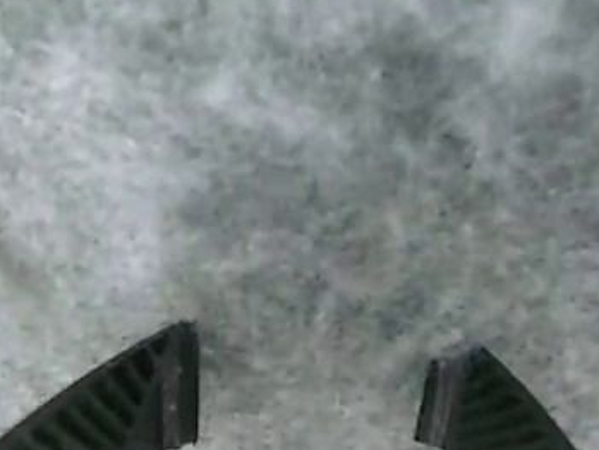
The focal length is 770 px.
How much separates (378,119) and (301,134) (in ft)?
0.034

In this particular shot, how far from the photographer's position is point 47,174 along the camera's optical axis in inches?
4.14

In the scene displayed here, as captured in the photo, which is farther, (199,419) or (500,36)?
(199,419)

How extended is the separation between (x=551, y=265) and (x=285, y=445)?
4.9 cm

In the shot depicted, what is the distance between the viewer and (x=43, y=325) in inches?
4.49

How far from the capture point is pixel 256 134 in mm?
105

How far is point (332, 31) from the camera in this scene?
0.328 feet

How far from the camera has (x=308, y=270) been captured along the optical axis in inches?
4.43

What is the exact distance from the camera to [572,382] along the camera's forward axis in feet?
0.400

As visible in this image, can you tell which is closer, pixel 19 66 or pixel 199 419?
pixel 19 66

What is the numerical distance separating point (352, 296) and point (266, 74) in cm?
3.5

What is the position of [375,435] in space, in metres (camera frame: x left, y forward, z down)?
(-0.012, 0.124, 0.033)

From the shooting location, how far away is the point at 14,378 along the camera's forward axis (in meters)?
0.117

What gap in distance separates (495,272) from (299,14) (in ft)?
0.152

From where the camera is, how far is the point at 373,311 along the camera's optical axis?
0.116 meters

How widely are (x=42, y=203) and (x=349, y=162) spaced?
0.043 meters

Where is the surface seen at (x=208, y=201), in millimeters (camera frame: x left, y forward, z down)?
(13, 108, -3)

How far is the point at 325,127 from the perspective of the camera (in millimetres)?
105

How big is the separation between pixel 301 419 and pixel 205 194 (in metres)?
0.040

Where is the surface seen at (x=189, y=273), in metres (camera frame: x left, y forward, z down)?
(0.016, 0.112, 0.007)
